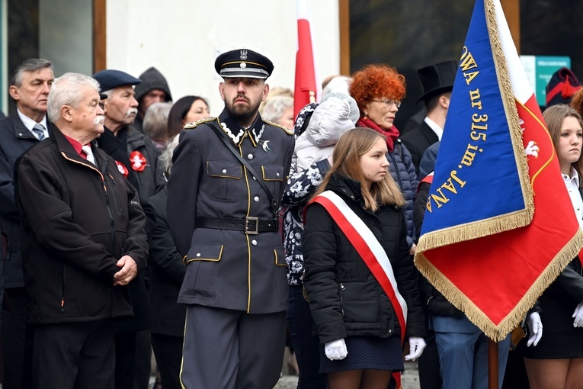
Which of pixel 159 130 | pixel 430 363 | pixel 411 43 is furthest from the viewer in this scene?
pixel 411 43

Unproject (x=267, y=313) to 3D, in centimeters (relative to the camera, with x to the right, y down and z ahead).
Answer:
(-13, 64, 1228)

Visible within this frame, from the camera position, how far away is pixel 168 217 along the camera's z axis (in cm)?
1247

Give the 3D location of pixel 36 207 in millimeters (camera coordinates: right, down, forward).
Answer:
(-1364, 67, 12172)

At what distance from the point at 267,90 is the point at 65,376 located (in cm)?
200

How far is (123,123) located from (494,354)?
4.10m

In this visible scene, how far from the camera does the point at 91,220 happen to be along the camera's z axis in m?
12.5

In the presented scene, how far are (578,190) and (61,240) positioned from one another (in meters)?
3.45

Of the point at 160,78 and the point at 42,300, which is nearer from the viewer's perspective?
the point at 42,300

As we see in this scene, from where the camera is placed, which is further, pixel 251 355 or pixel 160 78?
pixel 160 78

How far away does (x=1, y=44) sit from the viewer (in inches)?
806

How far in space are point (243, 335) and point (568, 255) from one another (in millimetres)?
1799

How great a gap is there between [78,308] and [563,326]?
2848 mm

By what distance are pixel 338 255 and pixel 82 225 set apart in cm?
141

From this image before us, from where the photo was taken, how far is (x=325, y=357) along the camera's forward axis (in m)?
12.4

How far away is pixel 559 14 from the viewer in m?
22.1

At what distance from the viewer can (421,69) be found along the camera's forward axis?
1709cm

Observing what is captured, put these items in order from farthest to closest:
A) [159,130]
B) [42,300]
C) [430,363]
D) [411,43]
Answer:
[411,43] > [159,130] > [430,363] > [42,300]

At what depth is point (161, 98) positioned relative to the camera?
62.3 feet

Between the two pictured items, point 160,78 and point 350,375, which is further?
point 160,78

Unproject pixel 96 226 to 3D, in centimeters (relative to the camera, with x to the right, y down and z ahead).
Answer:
(-107, 18, 1253)

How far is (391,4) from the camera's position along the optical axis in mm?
21609

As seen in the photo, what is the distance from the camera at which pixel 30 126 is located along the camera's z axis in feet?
49.9
